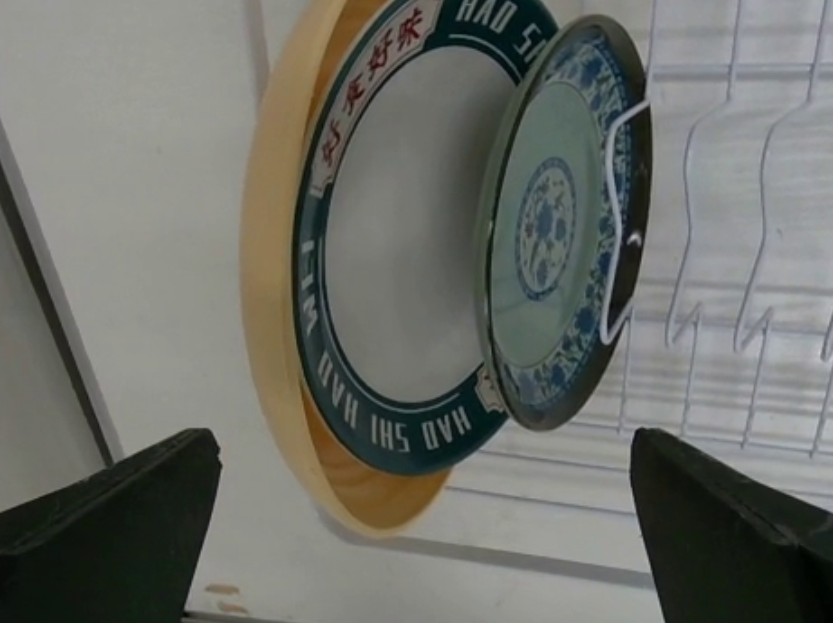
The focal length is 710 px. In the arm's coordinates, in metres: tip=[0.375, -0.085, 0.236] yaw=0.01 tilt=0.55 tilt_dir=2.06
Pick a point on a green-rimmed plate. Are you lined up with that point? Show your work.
Green-rimmed plate: at (546, 235)
Where the gripper would land: (511, 301)
Offset right in the image ≈ 0.005 m
Offset up in the image ≈ 0.013 m
Image right, in the arm's axes = (cos(yaw), sin(yaw)) = (cos(0.01), sin(0.01)) = (1.000, 0.010)
Image up, in the arm's axes = (-sin(yaw), cos(yaw)) = (-0.010, 1.000)
Move = offset right * image right + offset up * image up = 0.005 * (1.000, 0.010) + 0.013 * (-0.010, 1.000) = (0.005, 0.013) m
New position = tip + move = (0.375, -0.085) + (0.005, 0.013) = (0.380, -0.072) m
Length of the move = sqrt(0.005^2 + 0.013^2) = 0.014 m
Lined up (within 0.02 m)? 0.014 < 0.02, so yes
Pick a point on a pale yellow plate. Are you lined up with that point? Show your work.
Pale yellow plate: at (374, 502)
Where the gripper would land: (511, 301)
Offset right in the image ≈ -0.038 m
Offset up in the image ≈ -0.063 m
Image right, in the arm's axes = (cos(yaw), sin(yaw)) = (cos(0.01), sin(0.01)) = (1.000, 0.010)
Image up, in the arm's axes = (-sin(yaw), cos(yaw)) = (-0.010, 1.000)
Move = offset right * image right + offset up * image up = -0.038 * (1.000, 0.010) + (-0.063) * (-0.010, 1.000) = (-0.037, -0.063) m
New position = tip + move = (0.375, -0.085) + (-0.037, -0.063) = (0.338, -0.148) m
Length of the move = sqrt((-0.037)^2 + (-0.063)^2) = 0.073 m
Lined up (within 0.02 m)? 0.073 >= 0.02, so no
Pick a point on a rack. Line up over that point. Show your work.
Rack: at (821, 325)
Where the gripper would land: (511, 301)
Offset right in the image ≈ 0.125 m
Offset up in the image ≈ -0.040 m
Image right, in the arm's axes = (cos(yaw), sin(yaw)) = (cos(0.01), sin(0.01)) = (1.000, 0.010)
Image up, in the arm's axes = (-sin(yaw), cos(yaw)) = (-0.010, 1.000)
Move = offset right * image right + offset up * image up = 0.125 * (1.000, 0.010) + (-0.040) * (-0.010, 1.000) = (0.125, -0.039) m
New position = tip + move = (0.375, -0.085) + (0.125, -0.039) = (0.500, -0.124) m
Length of the move = sqrt(0.125^2 + (-0.039)^2) = 0.131 m
Lined up before moving (within 0.02 m)? 0.131 >= 0.02, so no
